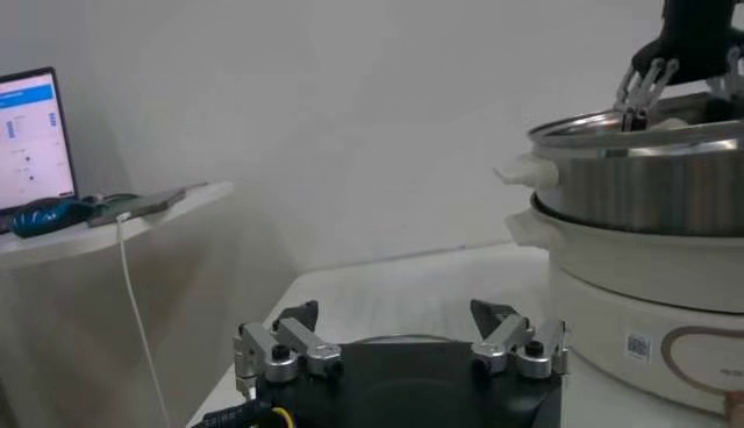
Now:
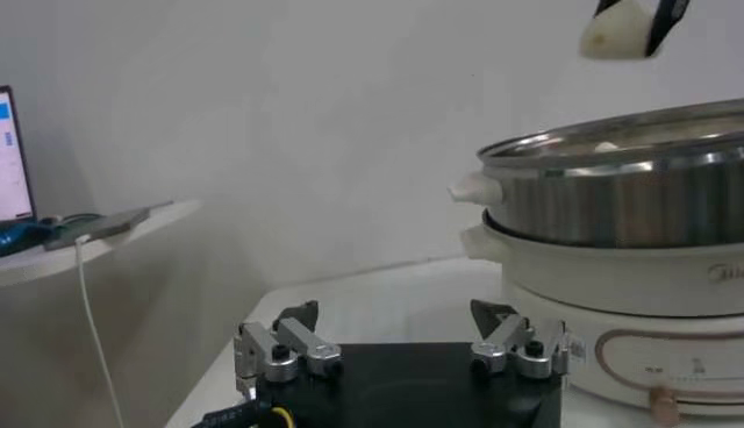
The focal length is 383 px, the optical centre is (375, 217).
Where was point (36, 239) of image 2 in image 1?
[79, 216]
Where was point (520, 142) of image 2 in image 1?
[574, 123]
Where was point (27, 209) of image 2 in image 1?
[69, 188]
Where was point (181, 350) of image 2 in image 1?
[215, 329]
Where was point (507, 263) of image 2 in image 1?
[557, 251]
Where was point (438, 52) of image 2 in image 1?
[480, 27]
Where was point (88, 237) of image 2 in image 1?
[129, 215]
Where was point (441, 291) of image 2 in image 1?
[478, 278]
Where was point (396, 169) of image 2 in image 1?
[433, 151]
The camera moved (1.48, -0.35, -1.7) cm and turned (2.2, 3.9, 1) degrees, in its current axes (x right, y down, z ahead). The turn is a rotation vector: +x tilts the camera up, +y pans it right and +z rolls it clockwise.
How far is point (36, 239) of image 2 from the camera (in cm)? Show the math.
In image 1: (79, 216)
Lens distortion: small
Corrected for the turn = (79, 216) rotated by (-2.2, -3.9, -1) degrees = (35, 237)
Parallax in y = 237 − 239 = -2 px, too small to triangulate
Estimated depth ≈ 46.2 cm
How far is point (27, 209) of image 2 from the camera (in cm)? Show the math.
In image 1: (69, 188)
Lens distortion: small
Corrected for the turn = (69, 188) rotated by (-2.2, -3.9, -1) degrees = (24, 207)
Parallax in x = 24 − 27 = -3 px, too small to triangulate
Estimated depth ≈ 65.7 cm
